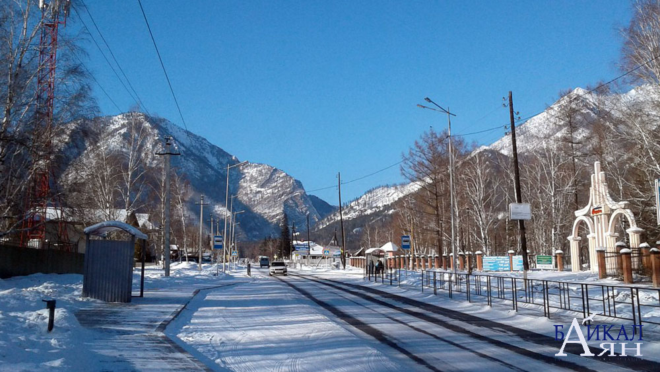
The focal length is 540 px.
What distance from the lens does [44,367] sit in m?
7.32

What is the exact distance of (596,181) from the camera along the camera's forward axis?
3756 cm

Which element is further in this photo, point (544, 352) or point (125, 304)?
point (125, 304)

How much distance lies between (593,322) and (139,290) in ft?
64.0

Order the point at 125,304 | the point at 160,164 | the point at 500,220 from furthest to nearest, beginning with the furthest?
1. the point at 500,220
2. the point at 160,164
3. the point at 125,304

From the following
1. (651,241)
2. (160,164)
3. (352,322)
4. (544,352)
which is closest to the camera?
(544,352)

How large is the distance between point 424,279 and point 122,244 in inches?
878

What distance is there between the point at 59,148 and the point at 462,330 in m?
19.6

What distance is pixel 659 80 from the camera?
2972cm

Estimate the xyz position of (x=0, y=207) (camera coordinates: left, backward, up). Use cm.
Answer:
(1372, -2245, -88)

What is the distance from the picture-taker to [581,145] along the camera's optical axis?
54875 mm

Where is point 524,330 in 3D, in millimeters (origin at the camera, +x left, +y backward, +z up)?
(-5096, -14141, -3772)

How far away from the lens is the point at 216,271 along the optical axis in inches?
2120

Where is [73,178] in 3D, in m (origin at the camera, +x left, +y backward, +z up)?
(11.97, -25.19, 0.34)

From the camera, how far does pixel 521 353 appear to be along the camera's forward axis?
10.7 meters

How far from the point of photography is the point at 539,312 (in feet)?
57.4

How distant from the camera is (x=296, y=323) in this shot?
47.5ft

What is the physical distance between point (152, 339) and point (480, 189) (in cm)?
4805

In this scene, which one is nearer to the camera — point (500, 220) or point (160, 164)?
point (160, 164)

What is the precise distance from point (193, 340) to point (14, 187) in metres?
16.7

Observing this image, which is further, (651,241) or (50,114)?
(651,241)

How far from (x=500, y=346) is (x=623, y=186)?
44.1m

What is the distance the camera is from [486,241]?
56.1m
